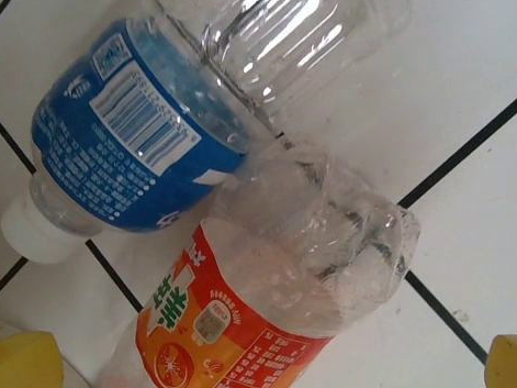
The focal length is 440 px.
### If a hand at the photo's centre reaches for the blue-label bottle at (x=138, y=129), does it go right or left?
left

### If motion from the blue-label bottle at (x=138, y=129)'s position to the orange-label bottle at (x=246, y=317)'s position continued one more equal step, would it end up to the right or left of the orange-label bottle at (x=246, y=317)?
right

